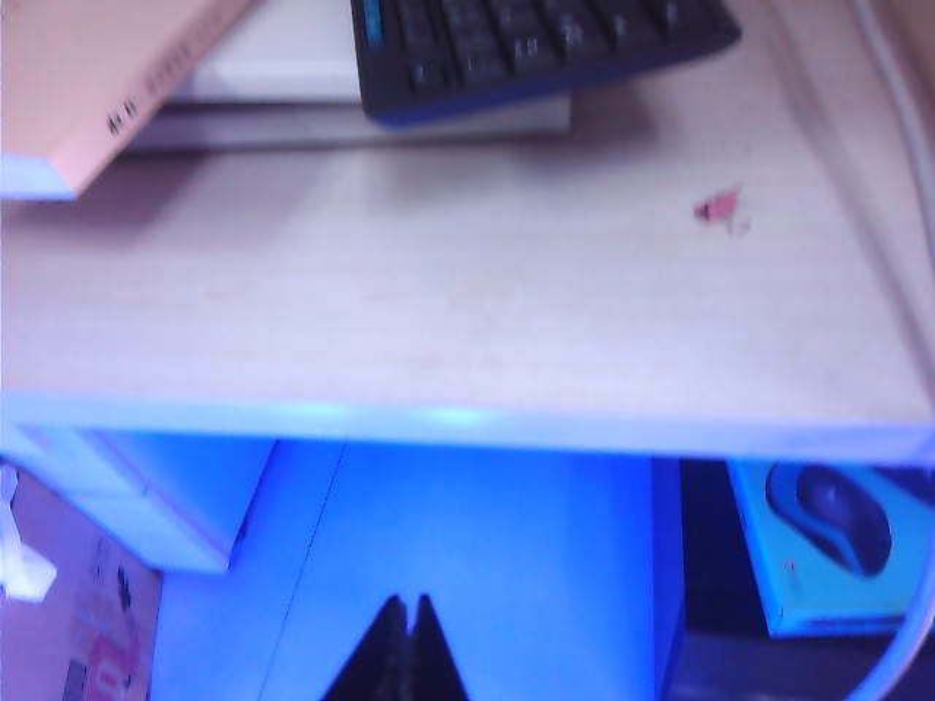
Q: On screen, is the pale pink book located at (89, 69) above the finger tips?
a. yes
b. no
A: a.
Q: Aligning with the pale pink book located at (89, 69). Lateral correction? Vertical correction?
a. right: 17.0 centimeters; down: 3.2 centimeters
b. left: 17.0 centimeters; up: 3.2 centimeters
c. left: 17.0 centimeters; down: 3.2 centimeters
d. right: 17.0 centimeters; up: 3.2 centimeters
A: b.
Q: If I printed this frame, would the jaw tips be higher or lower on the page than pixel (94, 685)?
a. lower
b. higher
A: b.
